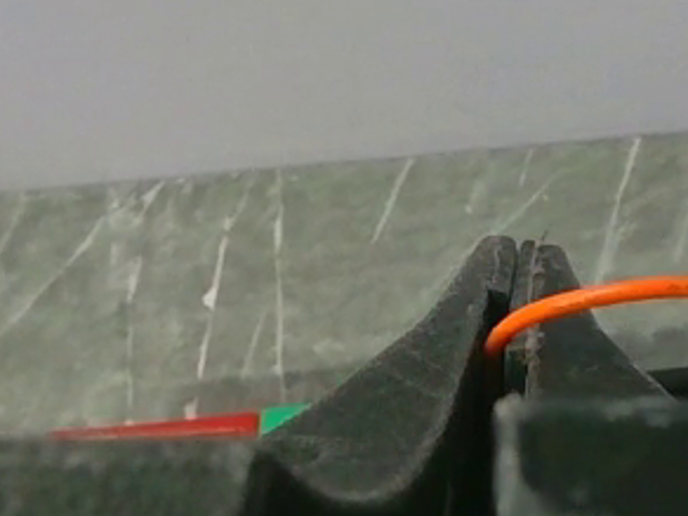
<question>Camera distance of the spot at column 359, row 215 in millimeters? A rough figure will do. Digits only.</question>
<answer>676</answer>
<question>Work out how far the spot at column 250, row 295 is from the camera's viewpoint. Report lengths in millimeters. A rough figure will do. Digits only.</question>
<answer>679</answer>
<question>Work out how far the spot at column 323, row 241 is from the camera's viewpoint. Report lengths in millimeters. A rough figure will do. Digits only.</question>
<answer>677</answer>
